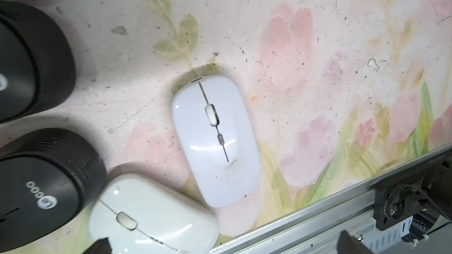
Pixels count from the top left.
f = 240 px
(1) distance left right from fingers to the glossy white mouse at (213, 124) in centimeters? Tell me briefly.
Solution: I'd say 1.0 cm to the left.
(2) Forward distance along the gripper's axis, fingertips to the glossy white mouse at (213, 124) in centimeters? Tell me briefly.
Solution: 9.5 cm.
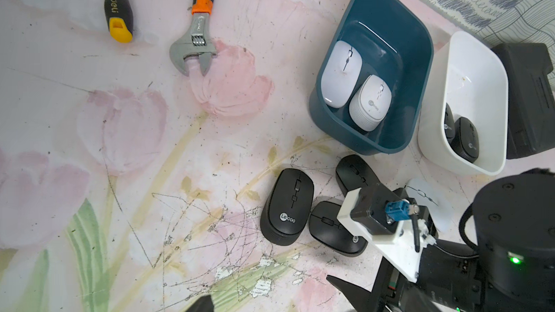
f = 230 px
(3) distance left right from fingers to the glossy white mouse at (370, 102) in centimeters? Tell me briefly.
Solution: I'd say 9.3 cm to the right.
(4) Forward distance along the gripper's axis, fingertips to the glossy white mouse at (370, 102) in centimeters? Tell me briefly.
Solution: 31.7 cm.
